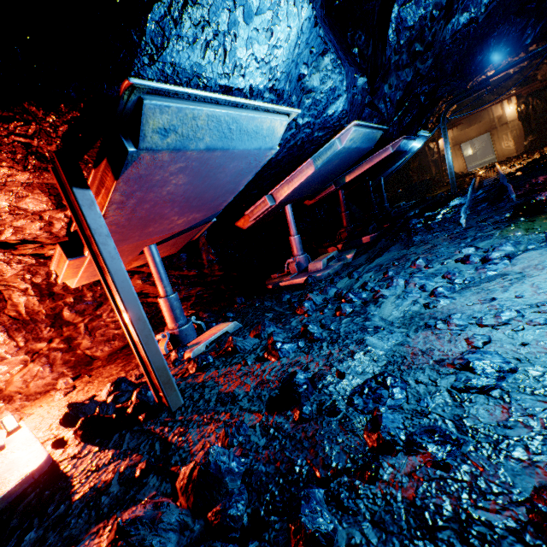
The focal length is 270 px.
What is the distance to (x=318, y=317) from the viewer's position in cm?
324

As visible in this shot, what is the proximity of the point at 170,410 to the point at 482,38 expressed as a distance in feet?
40.6

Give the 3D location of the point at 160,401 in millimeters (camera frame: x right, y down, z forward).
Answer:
(-943, 1064, 2277)

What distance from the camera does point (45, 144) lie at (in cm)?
171

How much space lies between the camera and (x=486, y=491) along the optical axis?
1002mm

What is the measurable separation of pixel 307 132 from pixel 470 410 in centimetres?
370

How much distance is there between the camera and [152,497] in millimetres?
1439

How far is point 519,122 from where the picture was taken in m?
18.2

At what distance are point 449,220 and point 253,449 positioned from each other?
6.83 m

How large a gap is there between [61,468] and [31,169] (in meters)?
2.06

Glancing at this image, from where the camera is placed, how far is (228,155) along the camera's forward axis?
8.07 feet

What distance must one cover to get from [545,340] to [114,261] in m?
2.79

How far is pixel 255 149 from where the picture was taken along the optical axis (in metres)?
2.64

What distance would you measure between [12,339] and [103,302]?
1379mm

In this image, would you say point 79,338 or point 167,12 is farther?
point 79,338

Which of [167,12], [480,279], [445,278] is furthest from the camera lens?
[445,278]

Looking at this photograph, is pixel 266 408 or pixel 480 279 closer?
pixel 266 408

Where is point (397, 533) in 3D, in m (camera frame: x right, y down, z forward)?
(0.45, 0.94, 0.99)

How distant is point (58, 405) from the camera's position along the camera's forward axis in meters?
3.35

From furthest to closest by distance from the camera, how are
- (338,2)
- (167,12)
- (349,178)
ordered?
(349,178) > (338,2) > (167,12)

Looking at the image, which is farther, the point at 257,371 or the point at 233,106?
the point at 257,371

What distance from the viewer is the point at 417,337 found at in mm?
2180

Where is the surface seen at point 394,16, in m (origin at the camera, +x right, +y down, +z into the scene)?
(1.98, -4.20, 4.47)
